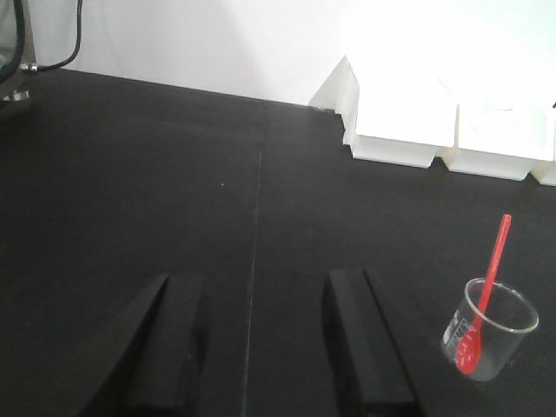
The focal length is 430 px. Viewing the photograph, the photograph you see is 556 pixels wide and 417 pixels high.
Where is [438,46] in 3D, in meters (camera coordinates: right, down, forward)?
(0.318, -0.268, 0.807)

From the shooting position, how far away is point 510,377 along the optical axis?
1.258 feet

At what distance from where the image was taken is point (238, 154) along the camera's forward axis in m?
0.652

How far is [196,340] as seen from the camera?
0.307 feet

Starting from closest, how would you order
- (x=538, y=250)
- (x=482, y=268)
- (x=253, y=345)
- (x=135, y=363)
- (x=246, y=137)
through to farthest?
(x=135, y=363)
(x=253, y=345)
(x=482, y=268)
(x=538, y=250)
(x=246, y=137)

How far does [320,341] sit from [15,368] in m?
0.243

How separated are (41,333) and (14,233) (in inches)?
5.44

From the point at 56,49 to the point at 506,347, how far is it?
850 millimetres

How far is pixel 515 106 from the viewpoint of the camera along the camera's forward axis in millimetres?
758

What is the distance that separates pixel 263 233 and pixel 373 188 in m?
0.210

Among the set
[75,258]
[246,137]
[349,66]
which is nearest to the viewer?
[75,258]

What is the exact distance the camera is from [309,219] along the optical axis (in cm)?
53.8

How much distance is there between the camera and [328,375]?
1.174ft

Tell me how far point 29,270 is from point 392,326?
1.315 feet

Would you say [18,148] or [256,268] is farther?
[18,148]

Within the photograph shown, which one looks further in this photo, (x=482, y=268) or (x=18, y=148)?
(x=18, y=148)

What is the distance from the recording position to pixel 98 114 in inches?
27.38

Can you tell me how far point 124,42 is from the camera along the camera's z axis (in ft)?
2.647

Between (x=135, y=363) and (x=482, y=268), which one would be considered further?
(x=482, y=268)

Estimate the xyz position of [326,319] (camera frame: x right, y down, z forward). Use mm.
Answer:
(15, 33, 108)

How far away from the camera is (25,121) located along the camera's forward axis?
2.100ft

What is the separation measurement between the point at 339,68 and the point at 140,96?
0.378 meters

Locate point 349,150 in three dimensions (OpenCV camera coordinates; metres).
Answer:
(0.137, -0.065, 0.721)
